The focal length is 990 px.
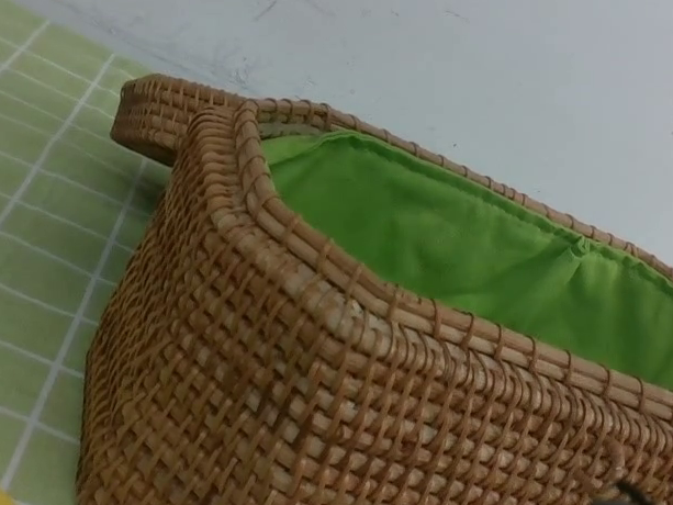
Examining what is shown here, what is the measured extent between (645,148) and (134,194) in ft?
1.331

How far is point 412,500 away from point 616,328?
0.641ft

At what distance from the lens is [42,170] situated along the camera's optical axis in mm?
502

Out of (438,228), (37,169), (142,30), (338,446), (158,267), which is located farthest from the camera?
(142,30)

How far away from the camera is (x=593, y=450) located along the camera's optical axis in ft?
0.989

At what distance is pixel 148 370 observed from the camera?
0.313m

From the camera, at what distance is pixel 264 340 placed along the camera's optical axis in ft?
0.914

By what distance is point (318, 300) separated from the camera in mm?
269

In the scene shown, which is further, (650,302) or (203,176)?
(650,302)

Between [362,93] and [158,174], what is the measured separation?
8.22 inches

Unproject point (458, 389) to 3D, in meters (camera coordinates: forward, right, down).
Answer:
(0.278, 0.035, 0.039)

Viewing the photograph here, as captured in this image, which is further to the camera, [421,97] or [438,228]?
[421,97]

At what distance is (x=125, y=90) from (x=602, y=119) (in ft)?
1.254

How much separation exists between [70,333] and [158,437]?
0.113 metres

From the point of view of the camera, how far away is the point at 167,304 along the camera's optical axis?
1.021ft

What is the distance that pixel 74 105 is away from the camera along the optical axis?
58.9cm

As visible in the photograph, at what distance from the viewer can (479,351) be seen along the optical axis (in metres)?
0.283

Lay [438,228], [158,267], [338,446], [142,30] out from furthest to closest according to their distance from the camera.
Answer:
[142,30] > [438,228] > [158,267] > [338,446]

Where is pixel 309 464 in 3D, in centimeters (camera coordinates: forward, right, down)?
(28.1, -0.8, 6.1)

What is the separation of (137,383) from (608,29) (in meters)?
0.508

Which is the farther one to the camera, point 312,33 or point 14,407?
point 312,33

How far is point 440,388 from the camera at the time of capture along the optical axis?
0.277 m

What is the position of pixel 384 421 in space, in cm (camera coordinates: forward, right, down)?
(27.8, 1.4, 4.8)
